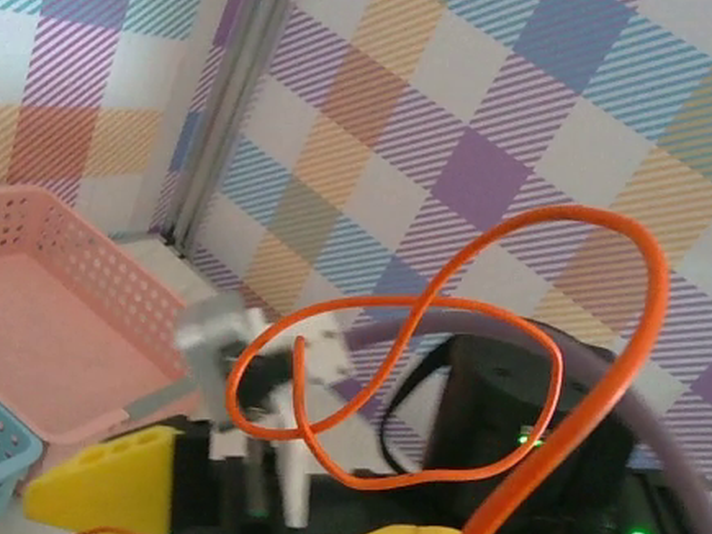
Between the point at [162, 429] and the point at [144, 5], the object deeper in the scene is the point at [144, 5].
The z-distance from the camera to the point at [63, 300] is 696 millimeters.
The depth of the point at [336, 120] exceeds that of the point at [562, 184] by 132 millimeters.
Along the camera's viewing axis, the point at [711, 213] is 591 millimeters out.
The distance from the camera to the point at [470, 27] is 687 millimeters.
